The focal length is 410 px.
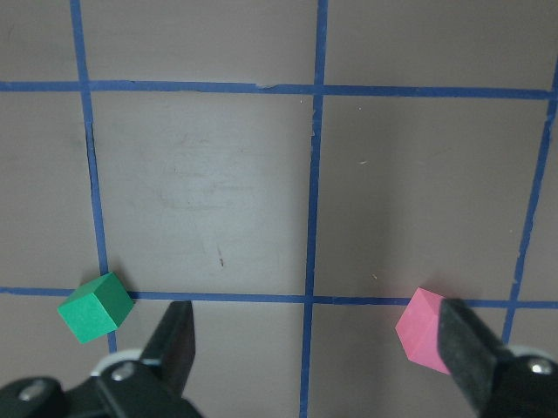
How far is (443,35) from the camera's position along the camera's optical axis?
39.6 centimetres

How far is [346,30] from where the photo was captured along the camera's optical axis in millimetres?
396

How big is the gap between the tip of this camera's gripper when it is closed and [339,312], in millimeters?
338

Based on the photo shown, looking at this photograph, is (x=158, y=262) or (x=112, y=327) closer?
(x=112, y=327)

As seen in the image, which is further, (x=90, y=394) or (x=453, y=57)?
(x=453, y=57)

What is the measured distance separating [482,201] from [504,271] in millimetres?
90

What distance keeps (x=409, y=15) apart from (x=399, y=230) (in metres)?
0.220

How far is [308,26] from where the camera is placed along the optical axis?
39.6 cm

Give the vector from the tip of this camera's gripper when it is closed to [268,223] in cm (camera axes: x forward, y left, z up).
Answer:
(29.4, 3.1, 2.2)

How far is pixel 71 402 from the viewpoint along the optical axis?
0.316ft

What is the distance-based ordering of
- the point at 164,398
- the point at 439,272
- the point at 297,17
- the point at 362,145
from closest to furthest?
the point at 164,398, the point at 297,17, the point at 362,145, the point at 439,272

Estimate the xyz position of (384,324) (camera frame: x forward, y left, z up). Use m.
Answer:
(0.486, -0.117, -0.139)

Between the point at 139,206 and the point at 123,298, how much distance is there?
4.32 inches

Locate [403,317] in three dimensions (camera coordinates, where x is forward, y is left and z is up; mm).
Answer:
(476, -137, -128)

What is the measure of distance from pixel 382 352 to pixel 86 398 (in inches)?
17.81

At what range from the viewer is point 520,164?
0.430m

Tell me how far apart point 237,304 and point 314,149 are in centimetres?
20.3

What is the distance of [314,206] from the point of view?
447 mm

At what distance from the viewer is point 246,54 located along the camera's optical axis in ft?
1.324

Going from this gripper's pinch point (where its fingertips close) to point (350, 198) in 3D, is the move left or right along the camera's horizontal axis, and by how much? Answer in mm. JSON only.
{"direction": "right", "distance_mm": 58}

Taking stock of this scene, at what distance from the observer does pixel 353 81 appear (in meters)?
0.409

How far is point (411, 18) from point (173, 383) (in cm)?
39.3

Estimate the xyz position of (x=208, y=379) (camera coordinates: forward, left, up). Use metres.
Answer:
(0.512, 0.097, -0.216)

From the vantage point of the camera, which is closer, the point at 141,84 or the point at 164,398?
the point at 164,398

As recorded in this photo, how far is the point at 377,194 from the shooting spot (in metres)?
0.442

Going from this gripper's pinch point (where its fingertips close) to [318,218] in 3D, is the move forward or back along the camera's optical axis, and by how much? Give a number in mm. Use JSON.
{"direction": "forward", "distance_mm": 291}

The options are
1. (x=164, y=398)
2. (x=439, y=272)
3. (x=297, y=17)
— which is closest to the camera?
(x=164, y=398)
